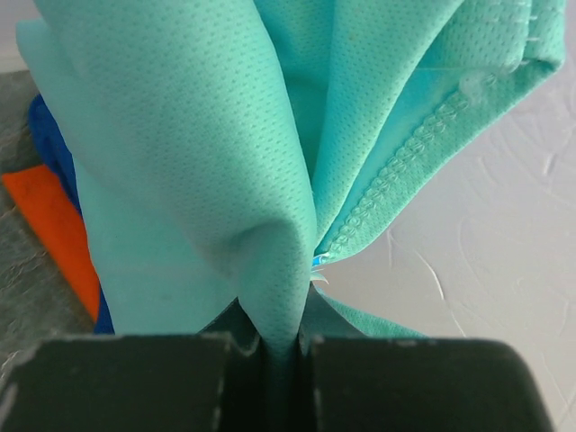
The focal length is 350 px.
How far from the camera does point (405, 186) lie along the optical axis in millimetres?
129

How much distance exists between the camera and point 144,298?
16.1cm

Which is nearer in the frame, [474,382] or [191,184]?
[474,382]

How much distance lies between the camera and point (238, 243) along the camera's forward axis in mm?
96

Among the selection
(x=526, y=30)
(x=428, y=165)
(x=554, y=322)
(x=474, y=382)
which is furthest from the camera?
(x=554, y=322)

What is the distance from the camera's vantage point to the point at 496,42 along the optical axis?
10.3 centimetres

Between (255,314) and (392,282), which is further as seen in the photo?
(392,282)

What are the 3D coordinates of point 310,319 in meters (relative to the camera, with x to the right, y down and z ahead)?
(0.006, 0.025, 0.084)

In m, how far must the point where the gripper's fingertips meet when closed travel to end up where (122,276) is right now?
0.074

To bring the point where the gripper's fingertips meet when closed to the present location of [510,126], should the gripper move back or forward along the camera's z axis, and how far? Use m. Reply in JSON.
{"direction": "forward", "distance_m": 0.120}

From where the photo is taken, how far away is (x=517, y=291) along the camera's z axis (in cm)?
32.9

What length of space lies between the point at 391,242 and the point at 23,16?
0.363m

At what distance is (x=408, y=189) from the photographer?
0.425ft

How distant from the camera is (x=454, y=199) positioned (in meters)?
0.317

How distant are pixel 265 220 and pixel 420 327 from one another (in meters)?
0.378

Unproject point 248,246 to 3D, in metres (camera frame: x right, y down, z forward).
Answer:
(-0.010, 0.008, 0.094)

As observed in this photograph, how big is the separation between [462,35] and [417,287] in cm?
32.0

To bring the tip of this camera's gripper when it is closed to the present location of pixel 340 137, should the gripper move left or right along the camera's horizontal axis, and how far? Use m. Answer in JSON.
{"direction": "right", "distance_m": 0.017}

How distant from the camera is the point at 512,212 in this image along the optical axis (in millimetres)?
299

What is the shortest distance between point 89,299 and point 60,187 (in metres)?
0.083

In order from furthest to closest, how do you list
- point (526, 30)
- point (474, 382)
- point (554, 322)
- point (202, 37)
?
point (554, 322) → point (526, 30) → point (202, 37) → point (474, 382)

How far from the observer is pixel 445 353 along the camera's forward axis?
3.3 cm

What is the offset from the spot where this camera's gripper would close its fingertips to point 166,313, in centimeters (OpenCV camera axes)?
(-5.2, 2.3, 0.9)

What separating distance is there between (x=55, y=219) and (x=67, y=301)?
0.062 meters

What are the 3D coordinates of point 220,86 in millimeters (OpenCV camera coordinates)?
(-14, -28, 75)

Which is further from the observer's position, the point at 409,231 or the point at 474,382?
the point at 409,231

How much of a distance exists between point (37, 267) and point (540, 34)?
30.6 cm
